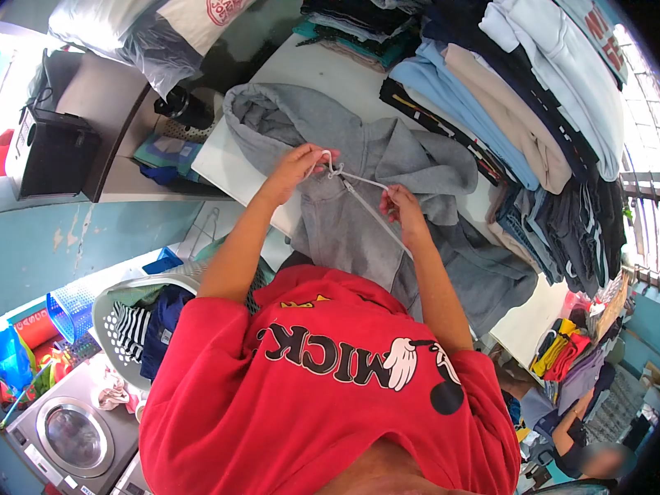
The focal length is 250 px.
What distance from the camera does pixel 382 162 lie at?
1.596 feet

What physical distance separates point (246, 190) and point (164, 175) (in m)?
0.379

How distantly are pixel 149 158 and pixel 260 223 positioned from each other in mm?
603

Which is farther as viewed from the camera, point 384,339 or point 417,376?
point 384,339

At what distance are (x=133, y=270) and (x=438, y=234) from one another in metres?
1.225

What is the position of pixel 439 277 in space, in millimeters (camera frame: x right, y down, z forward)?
(180, 49, 386)

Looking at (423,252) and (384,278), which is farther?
(384,278)

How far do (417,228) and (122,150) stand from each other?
0.911 m

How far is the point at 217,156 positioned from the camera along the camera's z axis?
49.9 centimetres

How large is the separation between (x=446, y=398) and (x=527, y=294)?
1.852 ft

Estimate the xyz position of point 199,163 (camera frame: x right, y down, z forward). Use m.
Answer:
(-0.295, -0.195, 0.502)

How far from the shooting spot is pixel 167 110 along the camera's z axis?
47.0 centimetres

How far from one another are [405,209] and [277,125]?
0.312 metres

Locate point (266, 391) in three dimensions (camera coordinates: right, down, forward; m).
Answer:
(-0.049, 0.117, 0.176)

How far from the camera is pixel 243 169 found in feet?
1.662

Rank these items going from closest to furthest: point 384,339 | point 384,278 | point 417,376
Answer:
point 417,376
point 384,339
point 384,278

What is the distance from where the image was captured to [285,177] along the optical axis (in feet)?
1.235

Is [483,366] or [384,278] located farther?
[384,278]

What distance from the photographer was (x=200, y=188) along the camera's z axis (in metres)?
0.690

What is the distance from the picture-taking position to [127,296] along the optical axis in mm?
414

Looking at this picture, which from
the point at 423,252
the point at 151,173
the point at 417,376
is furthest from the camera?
the point at 151,173

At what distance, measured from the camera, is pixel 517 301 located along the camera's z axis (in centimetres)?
56.6

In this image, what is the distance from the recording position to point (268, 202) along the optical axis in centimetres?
37.5
